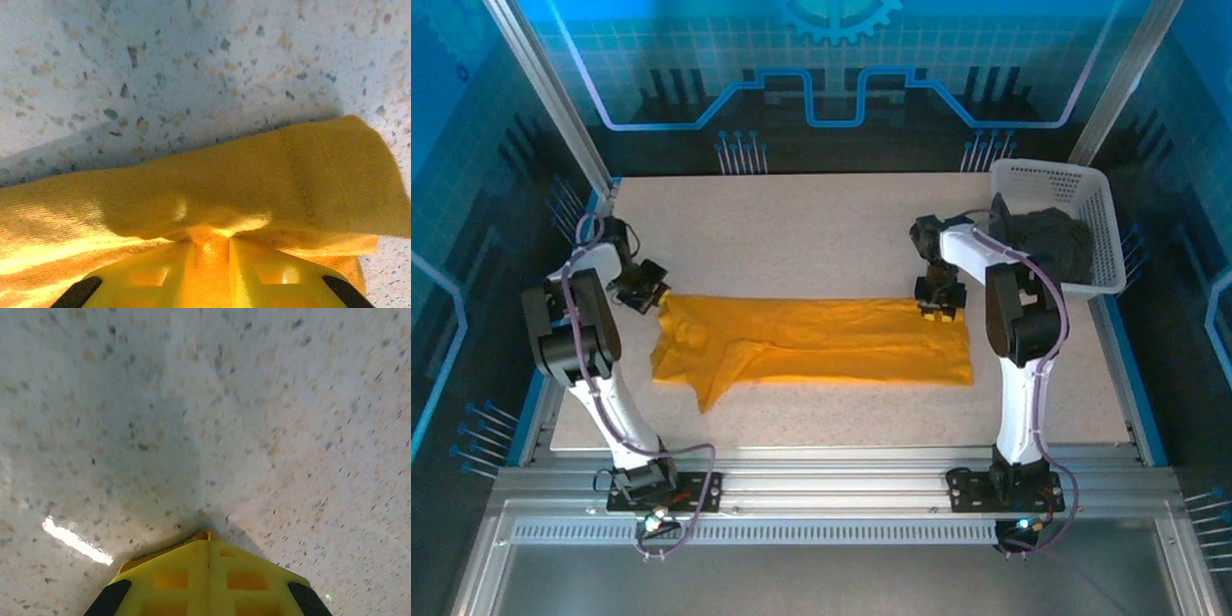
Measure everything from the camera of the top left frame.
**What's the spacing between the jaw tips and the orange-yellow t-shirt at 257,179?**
0.038 metres

